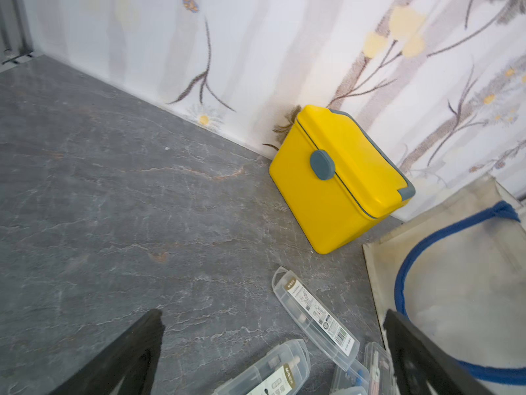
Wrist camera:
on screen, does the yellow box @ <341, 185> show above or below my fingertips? Above.
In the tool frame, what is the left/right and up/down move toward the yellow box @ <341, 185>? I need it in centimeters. 10.1 centimeters right; 4.8 centimeters down.
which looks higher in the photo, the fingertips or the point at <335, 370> The fingertips.
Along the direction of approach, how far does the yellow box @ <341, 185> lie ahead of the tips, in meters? About 0.235 meters.
